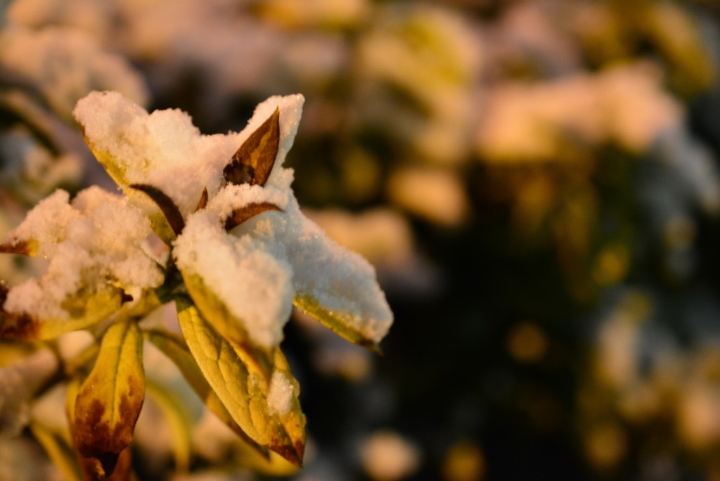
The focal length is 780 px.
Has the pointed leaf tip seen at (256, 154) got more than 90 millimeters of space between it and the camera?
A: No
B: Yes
B
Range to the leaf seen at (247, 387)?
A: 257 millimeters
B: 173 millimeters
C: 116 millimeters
B
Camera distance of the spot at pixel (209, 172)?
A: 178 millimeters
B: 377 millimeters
A
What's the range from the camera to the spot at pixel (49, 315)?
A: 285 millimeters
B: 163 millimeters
B
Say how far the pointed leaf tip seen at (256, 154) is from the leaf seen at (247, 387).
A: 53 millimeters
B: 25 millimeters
A
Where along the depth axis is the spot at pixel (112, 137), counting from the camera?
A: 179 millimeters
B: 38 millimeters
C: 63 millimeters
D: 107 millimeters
A
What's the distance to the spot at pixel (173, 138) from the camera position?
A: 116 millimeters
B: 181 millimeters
B
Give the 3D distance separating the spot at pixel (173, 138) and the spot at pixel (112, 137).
14 millimeters.
